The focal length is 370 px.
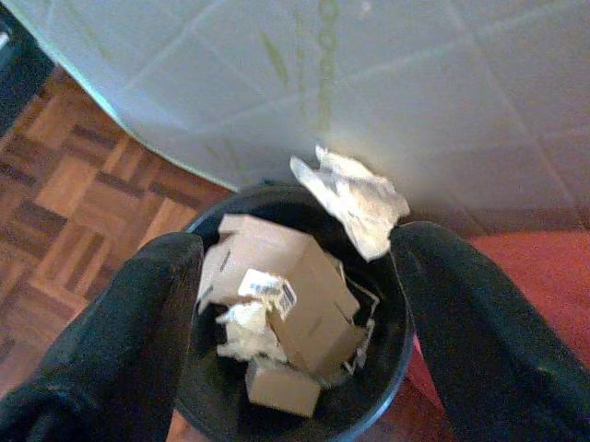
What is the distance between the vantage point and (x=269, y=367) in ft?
1.578

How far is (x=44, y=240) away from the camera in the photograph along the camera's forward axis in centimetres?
80.7

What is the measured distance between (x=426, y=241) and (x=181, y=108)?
48.0 centimetres

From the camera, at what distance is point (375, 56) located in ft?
0.890

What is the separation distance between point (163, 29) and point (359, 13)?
206mm

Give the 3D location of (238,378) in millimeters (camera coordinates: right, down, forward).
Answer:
(-82, 239, 551)

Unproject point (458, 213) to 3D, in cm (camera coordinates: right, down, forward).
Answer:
(19.5, -0.4, 44.0)

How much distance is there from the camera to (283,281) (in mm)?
567

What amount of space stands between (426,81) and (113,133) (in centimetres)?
78.7

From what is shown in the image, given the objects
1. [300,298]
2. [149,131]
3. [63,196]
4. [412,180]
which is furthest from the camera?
[63,196]

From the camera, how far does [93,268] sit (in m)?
0.775

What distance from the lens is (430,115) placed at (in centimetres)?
30.3

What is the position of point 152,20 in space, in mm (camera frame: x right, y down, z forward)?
(-132, -184, 351)

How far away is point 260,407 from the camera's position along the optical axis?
0.489 m

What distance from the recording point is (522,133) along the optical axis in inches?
10.90

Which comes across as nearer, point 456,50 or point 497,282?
point 497,282

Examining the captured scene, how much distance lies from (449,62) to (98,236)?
2.524 ft

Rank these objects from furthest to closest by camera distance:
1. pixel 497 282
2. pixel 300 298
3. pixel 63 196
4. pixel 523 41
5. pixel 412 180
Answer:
pixel 63 196 → pixel 300 298 → pixel 412 180 → pixel 523 41 → pixel 497 282

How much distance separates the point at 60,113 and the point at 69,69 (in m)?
0.406

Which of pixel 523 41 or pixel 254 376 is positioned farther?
pixel 254 376

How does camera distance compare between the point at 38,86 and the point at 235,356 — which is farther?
the point at 38,86

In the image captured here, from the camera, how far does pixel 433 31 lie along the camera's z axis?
0.232 metres

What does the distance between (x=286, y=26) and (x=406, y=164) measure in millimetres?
186
